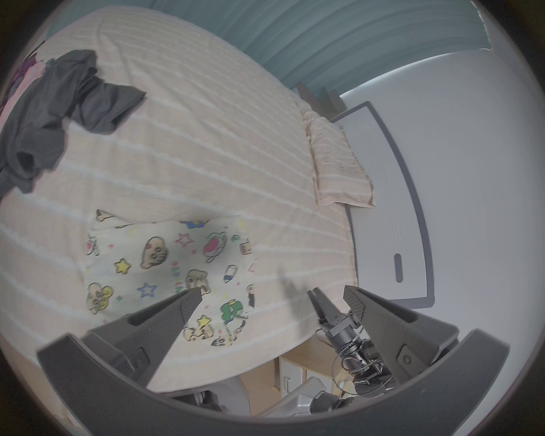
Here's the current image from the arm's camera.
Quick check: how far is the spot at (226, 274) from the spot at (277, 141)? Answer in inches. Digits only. 19.7
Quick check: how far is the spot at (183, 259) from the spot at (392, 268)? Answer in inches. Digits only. 36.0
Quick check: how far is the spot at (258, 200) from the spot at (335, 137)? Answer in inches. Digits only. 31.6
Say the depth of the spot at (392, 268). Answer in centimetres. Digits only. 62.8
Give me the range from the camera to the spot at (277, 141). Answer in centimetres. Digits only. 53.4
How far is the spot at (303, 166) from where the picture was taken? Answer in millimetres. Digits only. 629
